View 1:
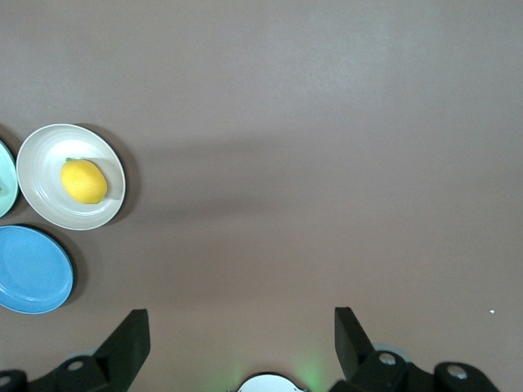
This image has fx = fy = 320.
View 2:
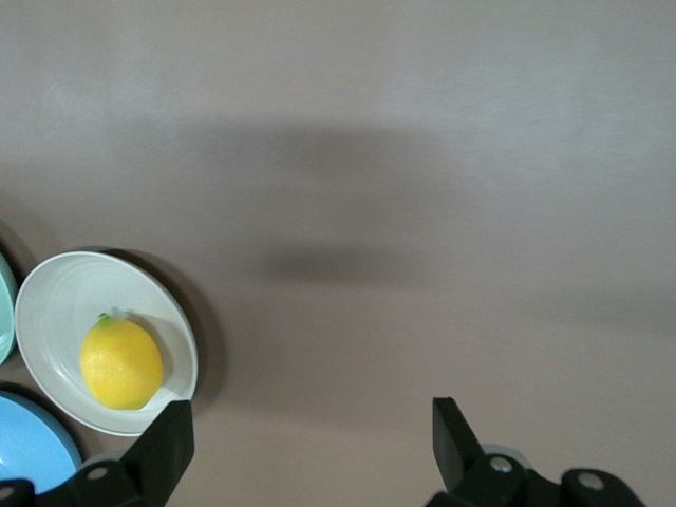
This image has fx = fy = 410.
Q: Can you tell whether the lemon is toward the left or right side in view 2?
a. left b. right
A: a.
